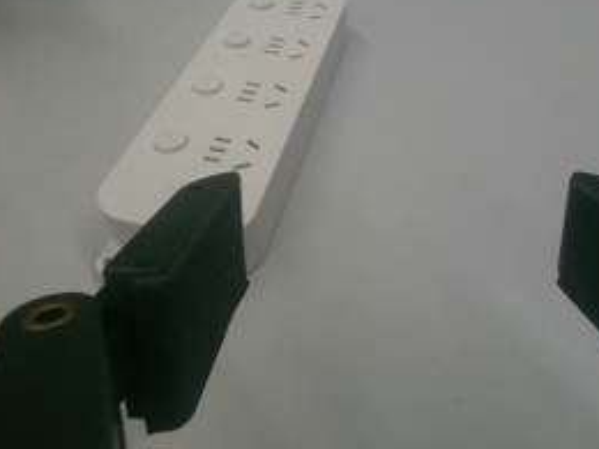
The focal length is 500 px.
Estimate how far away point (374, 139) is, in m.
0.28
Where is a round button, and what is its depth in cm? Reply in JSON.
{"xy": [173, 137], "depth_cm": 22.8}
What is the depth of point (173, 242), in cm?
7.3
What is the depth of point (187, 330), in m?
0.07
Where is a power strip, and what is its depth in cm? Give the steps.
Position in the image: (233, 118)
Opposite edges: (160, 106), (300, 159)
Span in the image = sqrt((300 - 160)^2 + (159 - 106)^2) = 150 px
Real span ≈ 7.3 cm
Distance = focal length * real span / span in the image = 500 * 7.3 / 150 = 24.3 cm
